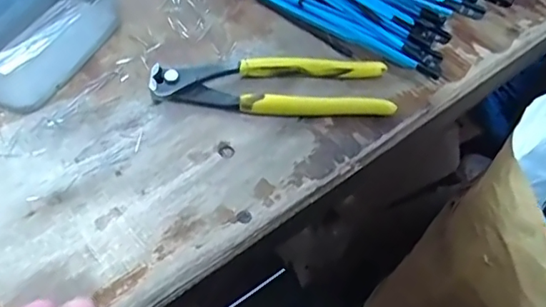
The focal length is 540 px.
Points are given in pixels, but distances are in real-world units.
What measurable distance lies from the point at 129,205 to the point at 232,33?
0.548 feet

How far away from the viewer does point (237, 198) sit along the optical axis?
32.8 cm

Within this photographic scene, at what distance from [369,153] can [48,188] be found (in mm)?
205

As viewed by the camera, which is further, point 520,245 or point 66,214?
point 520,245

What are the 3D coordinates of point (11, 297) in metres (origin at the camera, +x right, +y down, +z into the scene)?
(-0.138, 0.076, 0.283)

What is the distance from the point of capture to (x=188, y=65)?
394 mm

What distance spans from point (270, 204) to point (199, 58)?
137 millimetres

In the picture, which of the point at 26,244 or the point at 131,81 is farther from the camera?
the point at 131,81

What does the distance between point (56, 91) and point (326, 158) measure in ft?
0.626

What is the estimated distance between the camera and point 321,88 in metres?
0.390

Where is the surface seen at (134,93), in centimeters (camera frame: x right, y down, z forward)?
(-9.7, -4.2, 37.6)

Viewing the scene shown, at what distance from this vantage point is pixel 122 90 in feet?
1.236

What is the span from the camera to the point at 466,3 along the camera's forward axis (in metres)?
0.385

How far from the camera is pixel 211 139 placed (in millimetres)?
356

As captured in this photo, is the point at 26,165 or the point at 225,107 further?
the point at 225,107

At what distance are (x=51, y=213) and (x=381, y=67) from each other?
0.800 feet

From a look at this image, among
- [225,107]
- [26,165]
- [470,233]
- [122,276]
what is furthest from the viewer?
[470,233]

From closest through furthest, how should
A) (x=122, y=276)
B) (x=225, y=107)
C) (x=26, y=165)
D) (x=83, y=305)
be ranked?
(x=83, y=305) → (x=122, y=276) → (x=26, y=165) → (x=225, y=107)

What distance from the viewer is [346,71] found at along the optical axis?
15.47 inches

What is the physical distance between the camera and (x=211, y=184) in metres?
0.336

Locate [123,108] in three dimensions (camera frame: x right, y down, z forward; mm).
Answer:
(-102, -31, 367)

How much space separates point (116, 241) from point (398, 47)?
242mm

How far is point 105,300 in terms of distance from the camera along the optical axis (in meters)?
0.285
